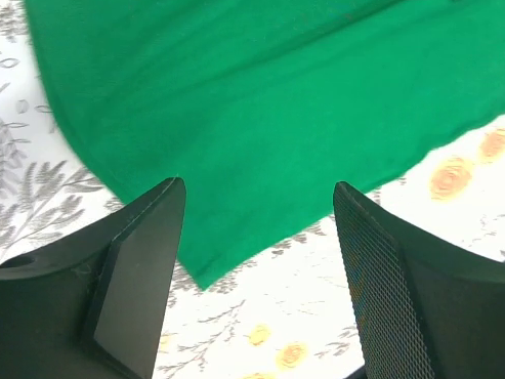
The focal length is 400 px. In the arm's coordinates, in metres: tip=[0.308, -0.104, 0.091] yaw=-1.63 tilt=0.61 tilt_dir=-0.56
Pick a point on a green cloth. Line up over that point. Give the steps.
Green cloth: pixel (261, 46)
Going straight down, the gripper lands at: (213, 128)
Error right in the image ≈ 0.027 m
Error up in the image ≈ 0.042 m
Image right, in the arm's axes = (cos(yaw), sin(yaw)) = (cos(-1.63), sin(-1.63)) = (-0.059, -0.998)
Image up, in the arm's axes = (-sin(yaw), cos(yaw)) = (0.998, -0.059)
Move = error right · image right + error up · image up = 0.027 · (-0.059, -0.998) + 0.042 · (0.998, -0.059) = (0.040, -0.029) m
Goal = tip + move = (0.308, -0.104) + (0.040, -0.029) = (0.348, -0.133) m
Distance to move = √(0.040² + (-0.029)²) = 0.049 m
Lined up to begin with (within 0.02 m)? 0.049 ≥ 0.02, so no
